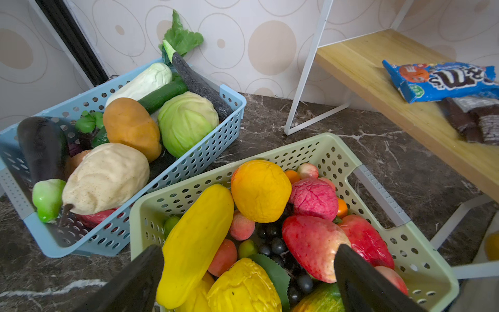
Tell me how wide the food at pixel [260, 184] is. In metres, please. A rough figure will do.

That'd be about 0.07 m.

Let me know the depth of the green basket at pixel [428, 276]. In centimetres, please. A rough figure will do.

19 cm or so.

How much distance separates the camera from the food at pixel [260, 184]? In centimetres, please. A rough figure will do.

19 cm from the camera.

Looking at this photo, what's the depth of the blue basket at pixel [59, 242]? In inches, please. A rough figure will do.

About 7 in.

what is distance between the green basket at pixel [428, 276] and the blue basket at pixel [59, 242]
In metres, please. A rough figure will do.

They're about 0.39 m apart.

